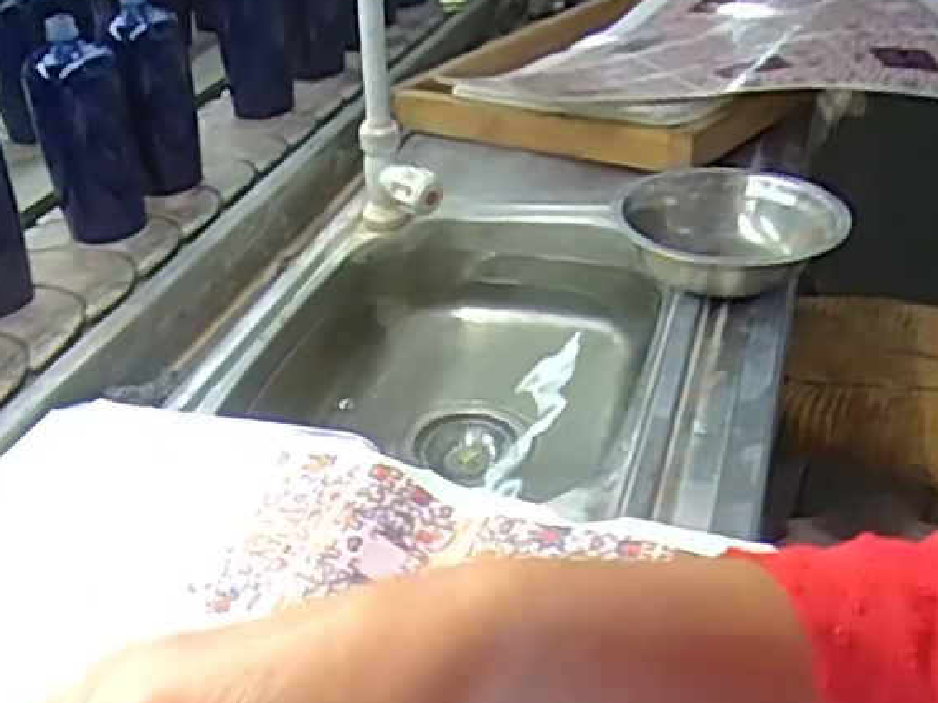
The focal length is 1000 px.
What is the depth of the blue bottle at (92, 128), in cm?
93.4
